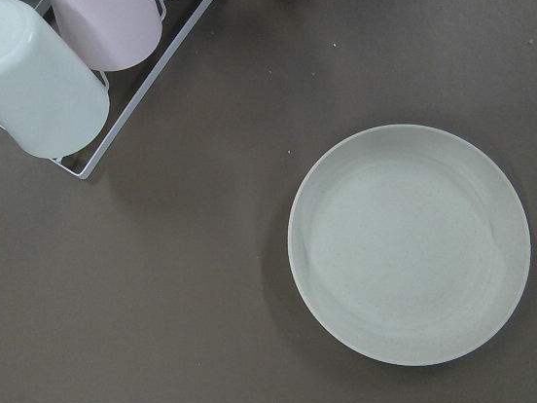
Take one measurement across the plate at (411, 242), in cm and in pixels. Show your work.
True size ~ 20.0 cm
Edges: (409, 125), (409, 365)
Size in pixels = 365 - 125 = 240 px
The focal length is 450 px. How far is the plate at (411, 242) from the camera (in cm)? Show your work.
Distance = focal length * true size / size in pixels = 450 * 20.0 / 240 = 37.5 cm
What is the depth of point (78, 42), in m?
0.310
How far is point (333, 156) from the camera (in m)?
0.385
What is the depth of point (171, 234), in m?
0.401
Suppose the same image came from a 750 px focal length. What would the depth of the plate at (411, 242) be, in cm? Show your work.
Distance = focal length * true size / size in pixels = 750 * 20.0 / 240 = 62.5 cm
